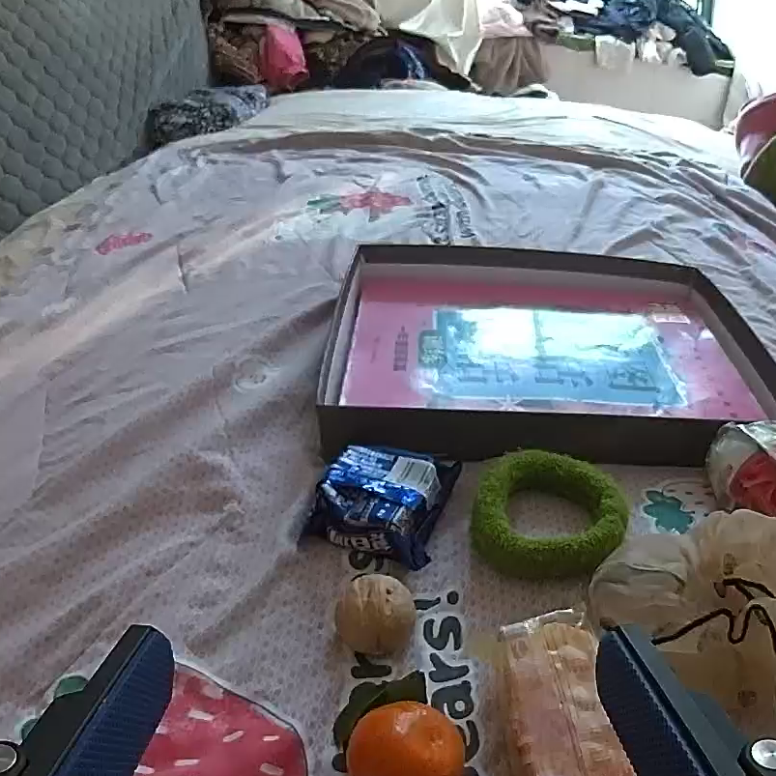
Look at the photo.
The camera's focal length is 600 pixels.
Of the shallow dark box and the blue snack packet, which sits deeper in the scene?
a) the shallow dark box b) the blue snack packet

a

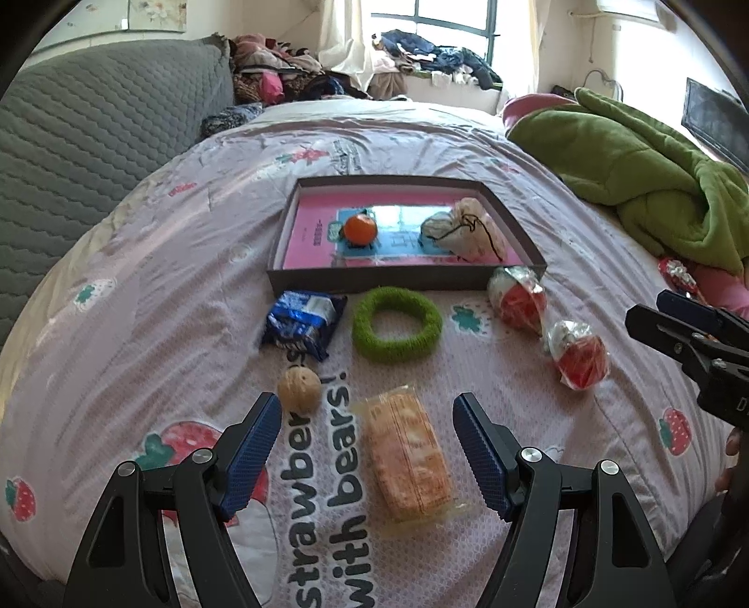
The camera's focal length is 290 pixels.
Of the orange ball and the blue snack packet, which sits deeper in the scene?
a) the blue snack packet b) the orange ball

b

